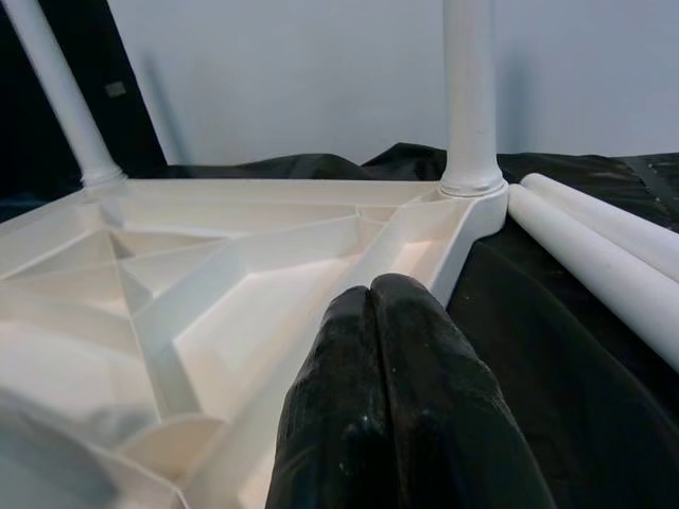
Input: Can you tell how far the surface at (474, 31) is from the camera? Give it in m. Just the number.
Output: 0.303
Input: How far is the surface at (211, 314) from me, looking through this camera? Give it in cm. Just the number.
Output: 29.9
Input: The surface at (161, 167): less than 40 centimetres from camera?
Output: No.
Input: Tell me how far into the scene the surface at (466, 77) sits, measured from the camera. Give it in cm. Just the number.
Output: 31.4
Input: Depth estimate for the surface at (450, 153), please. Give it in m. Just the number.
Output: 0.338
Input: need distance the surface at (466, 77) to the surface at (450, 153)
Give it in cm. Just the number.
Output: 5.6
